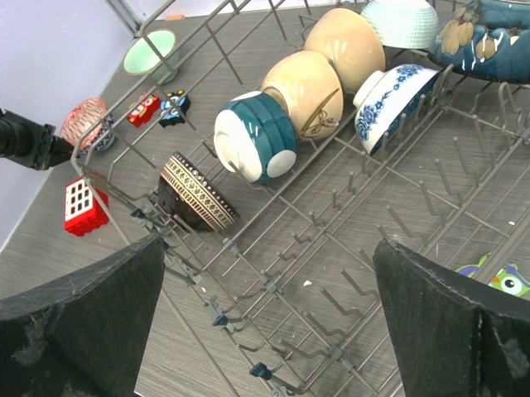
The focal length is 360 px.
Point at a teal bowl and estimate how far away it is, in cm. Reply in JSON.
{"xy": [254, 130], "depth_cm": 39.8}
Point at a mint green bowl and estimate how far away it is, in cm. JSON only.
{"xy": [142, 59], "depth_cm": 68.8}
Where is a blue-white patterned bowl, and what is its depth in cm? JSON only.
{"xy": [390, 91], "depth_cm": 37.0}
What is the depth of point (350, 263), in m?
0.43
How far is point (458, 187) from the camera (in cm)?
42.5
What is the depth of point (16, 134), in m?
0.54
